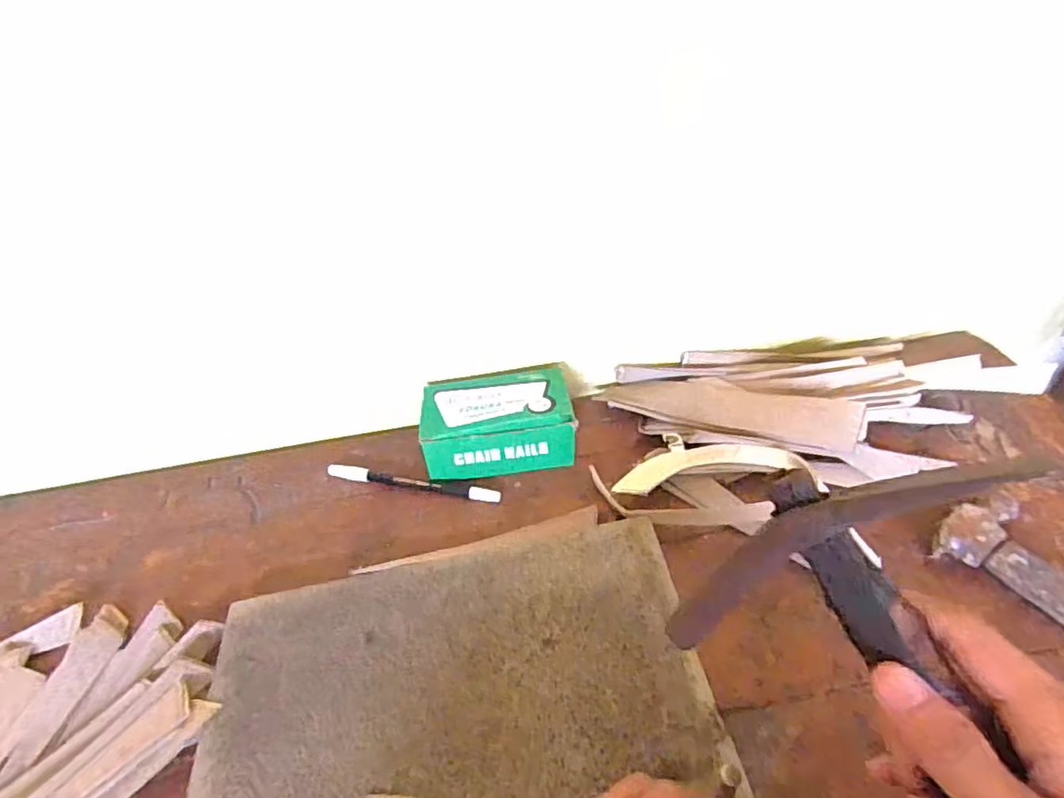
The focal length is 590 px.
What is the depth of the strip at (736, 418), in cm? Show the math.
Edge pixels: (603, 391), (866, 432)
Physical size parallel to the image plane ≈ 21.8 cm
Apparent size = √((866 - 603)² + (432 - 391)²) = 266 px
Depth = focal length · physical size / apparent size = 590 · 21.8 / 266 = 48.4 cm
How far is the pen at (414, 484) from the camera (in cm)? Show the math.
Edge pixels: (326, 470), (501, 497)
Physical size parallel to the image plane ≈ 14.3 cm
Apparent size = √((501 - 326)² + (497 - 470)²) = 177 px
Depth = focal length · physical size / apparent size = 590 · 14.3 / 177 = 47.7 cm
